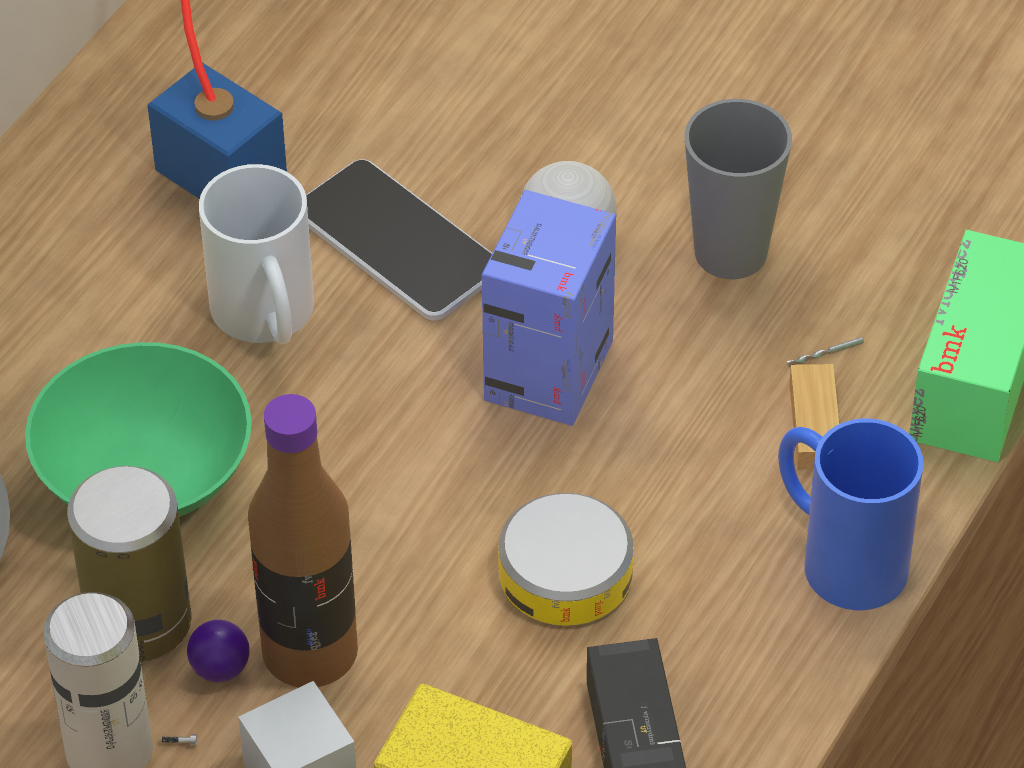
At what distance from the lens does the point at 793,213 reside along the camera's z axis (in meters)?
2.424

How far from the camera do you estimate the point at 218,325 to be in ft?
7.739

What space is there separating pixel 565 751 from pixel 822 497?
224mm

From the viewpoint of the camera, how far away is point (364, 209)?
2417 mm

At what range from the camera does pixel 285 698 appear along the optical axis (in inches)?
82.84

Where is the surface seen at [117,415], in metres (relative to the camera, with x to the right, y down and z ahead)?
(-0.259, 0.021, 2.299)

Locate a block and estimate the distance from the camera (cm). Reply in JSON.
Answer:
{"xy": [812, 405], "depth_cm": 229.0}

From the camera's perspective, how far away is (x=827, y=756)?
2138mm

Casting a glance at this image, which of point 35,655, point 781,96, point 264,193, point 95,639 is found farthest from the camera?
point 781,96

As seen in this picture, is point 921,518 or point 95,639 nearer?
point 95,639

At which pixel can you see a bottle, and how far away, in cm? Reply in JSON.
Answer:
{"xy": [301, 554], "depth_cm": 206.6}

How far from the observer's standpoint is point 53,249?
2.406m

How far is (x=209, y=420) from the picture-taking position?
2.287 metres

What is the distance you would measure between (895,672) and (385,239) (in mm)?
790

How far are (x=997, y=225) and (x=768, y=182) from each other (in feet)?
0.656

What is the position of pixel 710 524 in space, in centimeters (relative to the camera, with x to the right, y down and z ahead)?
(12.7, 9.0, 225.1)

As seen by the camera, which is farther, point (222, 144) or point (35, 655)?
point (222, 144)

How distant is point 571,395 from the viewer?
89.73 inches

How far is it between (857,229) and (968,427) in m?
0.209
